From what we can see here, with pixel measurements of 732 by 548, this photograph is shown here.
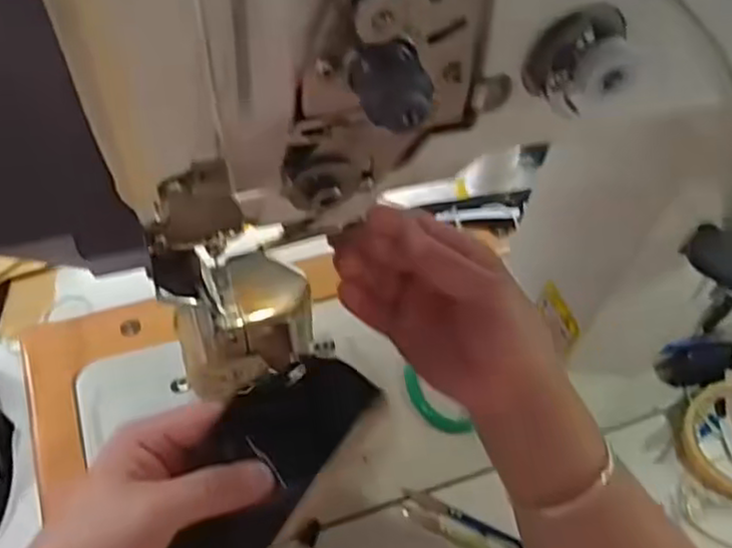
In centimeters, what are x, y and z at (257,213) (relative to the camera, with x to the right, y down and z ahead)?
(-4.7, -2.6, 30.9)

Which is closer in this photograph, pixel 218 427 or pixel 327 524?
pixel 218 427

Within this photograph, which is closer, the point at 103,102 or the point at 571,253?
the point at 103,102

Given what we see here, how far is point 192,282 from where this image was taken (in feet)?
1.178

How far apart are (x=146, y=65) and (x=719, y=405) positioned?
1.693 feet

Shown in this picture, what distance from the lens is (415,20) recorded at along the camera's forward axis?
0.227 metres

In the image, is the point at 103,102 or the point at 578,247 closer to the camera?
the point at 103,102

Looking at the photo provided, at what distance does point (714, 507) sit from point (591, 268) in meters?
0.195

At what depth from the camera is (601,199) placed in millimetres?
472

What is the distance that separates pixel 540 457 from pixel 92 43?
287 millimetres

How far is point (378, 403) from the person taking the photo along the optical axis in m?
0.370

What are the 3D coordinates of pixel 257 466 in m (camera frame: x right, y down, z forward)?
(-0.050, 0.089, 0.328)

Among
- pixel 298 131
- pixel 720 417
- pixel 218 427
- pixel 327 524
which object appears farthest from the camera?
pixel 720 417

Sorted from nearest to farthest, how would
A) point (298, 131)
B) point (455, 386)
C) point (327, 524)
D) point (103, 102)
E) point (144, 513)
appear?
point (103, 102)
point (298, 131)
point (144, 513)
point (455, 386)
point (327, 524)

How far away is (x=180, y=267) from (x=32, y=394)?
0.863 ft

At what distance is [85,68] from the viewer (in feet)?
0.670

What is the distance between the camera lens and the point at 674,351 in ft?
1.847

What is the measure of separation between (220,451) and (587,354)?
0.324 metres

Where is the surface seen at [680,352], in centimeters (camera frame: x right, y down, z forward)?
(25.1, 6.3, 56.5)

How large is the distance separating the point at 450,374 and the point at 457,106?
0.160 meters

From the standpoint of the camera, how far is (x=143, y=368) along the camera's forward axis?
1.815ft

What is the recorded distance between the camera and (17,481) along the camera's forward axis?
20.25 inches

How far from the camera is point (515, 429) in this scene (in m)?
0.370
